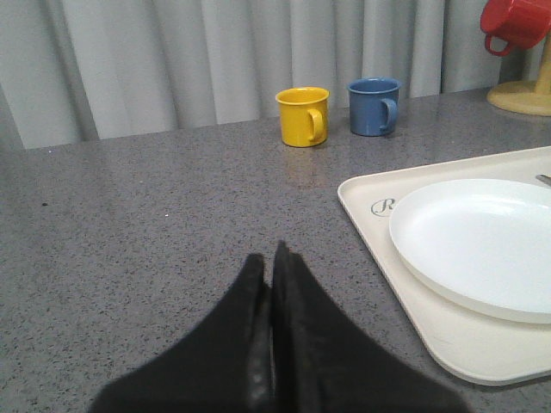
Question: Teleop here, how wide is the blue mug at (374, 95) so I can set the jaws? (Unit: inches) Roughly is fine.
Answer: Approximately 3 in.

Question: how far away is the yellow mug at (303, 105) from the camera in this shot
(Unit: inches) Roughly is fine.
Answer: The camera is 23 in from the yellow mug at (303, 105).

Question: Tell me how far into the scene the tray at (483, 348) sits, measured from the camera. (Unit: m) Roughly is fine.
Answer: 0.28 m, roughly.

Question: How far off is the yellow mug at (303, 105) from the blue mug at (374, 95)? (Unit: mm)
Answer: Somewhere around 101 mm.

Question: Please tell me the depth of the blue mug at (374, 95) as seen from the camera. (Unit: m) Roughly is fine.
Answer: The camera is 0.59 m from the blue mug at (374, 95).

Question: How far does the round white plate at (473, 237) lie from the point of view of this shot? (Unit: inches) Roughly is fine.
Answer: About 15 in.

